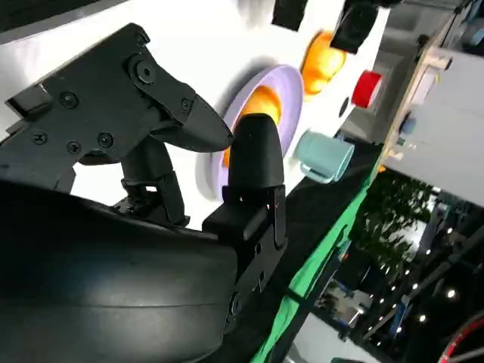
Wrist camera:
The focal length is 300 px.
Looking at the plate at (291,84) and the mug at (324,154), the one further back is the mug.
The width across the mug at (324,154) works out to 5 inches.
